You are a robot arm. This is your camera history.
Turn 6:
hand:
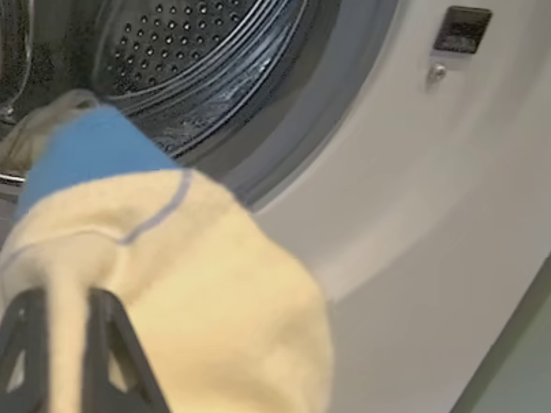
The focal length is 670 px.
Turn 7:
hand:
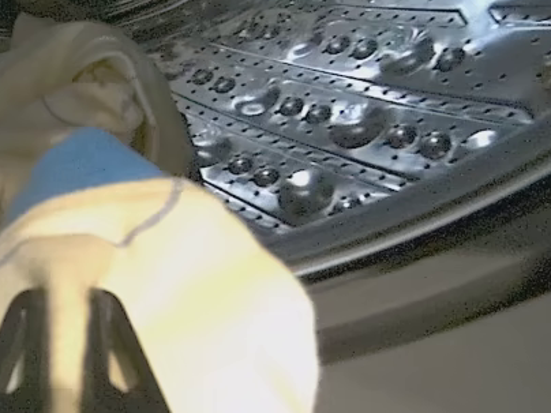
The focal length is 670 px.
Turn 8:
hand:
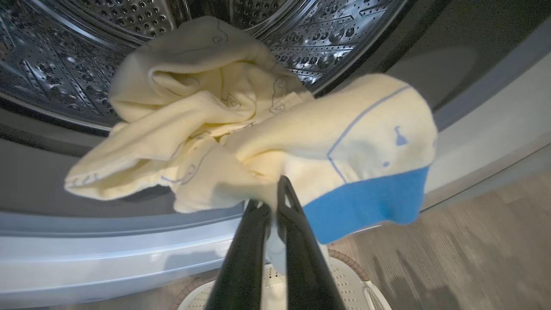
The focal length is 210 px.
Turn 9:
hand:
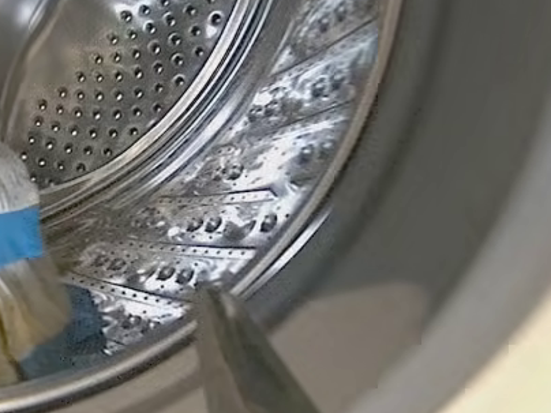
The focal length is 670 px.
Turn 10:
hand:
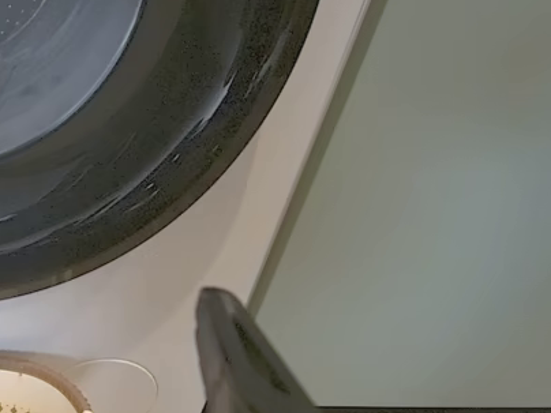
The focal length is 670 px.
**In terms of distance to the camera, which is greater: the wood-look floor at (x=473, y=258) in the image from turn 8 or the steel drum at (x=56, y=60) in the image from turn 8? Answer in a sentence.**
Of the wood-look floor at (x=473, y=258) in the image from turn 8 and the steel drum at (x=56, y=60) in the image from turn 8, the more remote from the camera is the wood-look floor.

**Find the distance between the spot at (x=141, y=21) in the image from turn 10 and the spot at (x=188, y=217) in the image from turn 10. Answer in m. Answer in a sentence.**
The segment joining the spot at (x=141, y=21) in the image from turn 10 and the spot at (x=188, y=217) in the image from turn 10 has a length of 0.171 m.

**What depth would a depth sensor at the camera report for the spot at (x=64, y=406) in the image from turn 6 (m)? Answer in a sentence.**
The spot at (x=64, y=406) in the image from turn 6 has a depth from the camera of 0.073 m.

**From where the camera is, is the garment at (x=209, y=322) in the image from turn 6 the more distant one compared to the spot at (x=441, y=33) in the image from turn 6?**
No.

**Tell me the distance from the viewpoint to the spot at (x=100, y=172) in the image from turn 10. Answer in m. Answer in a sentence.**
The image puts the spot at (x=100, y=172) in the image from turn 10 at a depth of 0.445 m.

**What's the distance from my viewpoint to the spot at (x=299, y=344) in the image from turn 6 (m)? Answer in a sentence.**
Seen from the camera, the spot at (x=299, y=344) in the image from turn 6 lies at a depth of 0.104 m.

